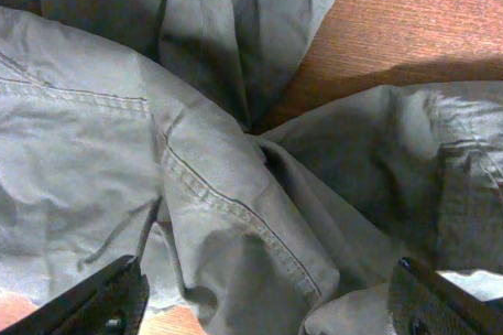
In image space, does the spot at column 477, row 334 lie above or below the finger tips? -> below
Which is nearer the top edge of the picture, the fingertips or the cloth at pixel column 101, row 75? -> the cloth at pixel column 101, row 75
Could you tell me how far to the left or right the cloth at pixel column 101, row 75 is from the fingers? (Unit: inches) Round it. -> left 3 in
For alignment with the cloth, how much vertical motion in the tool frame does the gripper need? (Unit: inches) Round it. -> up 1 in
